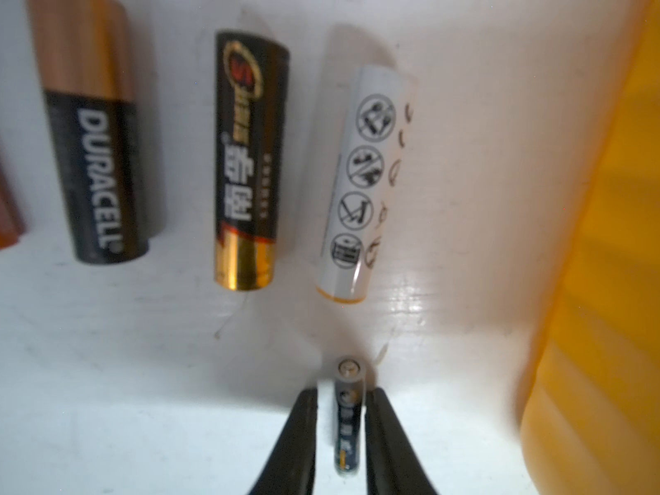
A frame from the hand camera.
Find the real distance, not the image one, between the slim dark battery near (348, 429) and the spot at pixel (424, 45).
4 inches.
Please tell me the depth of the spot at pixel (244, 161) as seen from the camera.
2 inches.
From this vantage point, how far off is the slim dark battery near (348, 429)?
3 inches.
Quick one: depth of the spot at pixel (71, 317)?
3 inches.
How far is the spot at pixel (49, 236) to the spot at pixel (244, 161)?
2 inches.
How much distance separates the camera from the spot at pixel (424, 45)?
2 inches.
